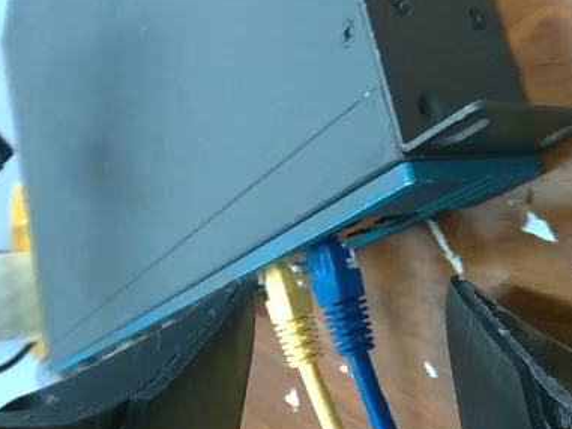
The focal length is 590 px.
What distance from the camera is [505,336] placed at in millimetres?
98

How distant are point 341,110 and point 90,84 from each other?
210 millimetres

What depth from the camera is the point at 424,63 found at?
0.118 m

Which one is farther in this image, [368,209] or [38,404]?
[368,209]

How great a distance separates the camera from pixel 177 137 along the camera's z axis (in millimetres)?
208

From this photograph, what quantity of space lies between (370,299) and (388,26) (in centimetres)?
10.1

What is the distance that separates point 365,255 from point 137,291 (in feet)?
0.382

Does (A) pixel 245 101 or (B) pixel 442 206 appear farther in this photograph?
(A) pixel 245 101

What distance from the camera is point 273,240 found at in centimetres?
15.7

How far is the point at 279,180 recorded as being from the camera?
15.0cm

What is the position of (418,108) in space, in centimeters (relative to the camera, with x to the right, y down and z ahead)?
(2.6, -2.1, 11.3)

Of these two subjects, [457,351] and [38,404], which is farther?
[457,351]

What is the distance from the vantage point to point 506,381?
0.088 meters

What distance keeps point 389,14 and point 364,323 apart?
0.253ft

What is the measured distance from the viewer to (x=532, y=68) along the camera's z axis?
132mm

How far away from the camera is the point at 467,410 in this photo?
0.392ft

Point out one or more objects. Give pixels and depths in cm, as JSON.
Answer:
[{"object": "switch", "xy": [194, 75], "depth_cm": 19.2}]

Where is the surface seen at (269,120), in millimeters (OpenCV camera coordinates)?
(-4, -24, 152)
